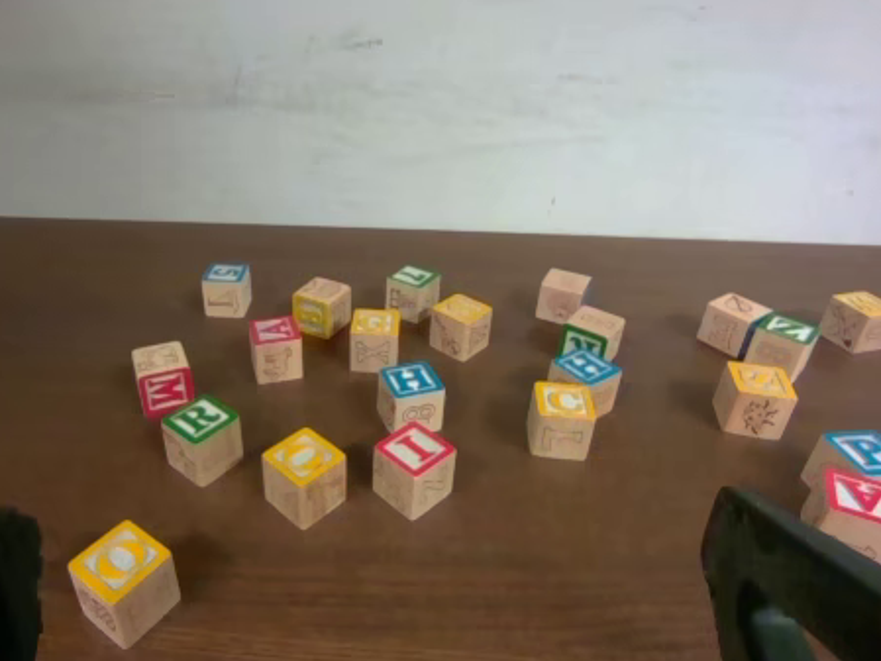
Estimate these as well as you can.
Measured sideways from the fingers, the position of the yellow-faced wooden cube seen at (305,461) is 2.2 cm left.
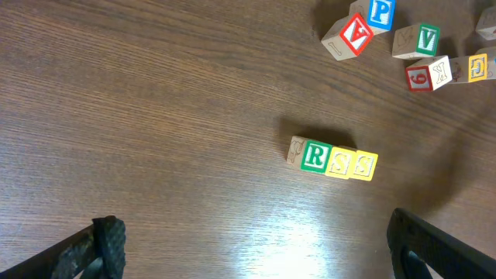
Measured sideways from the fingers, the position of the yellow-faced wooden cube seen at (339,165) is 9.5 cm right.
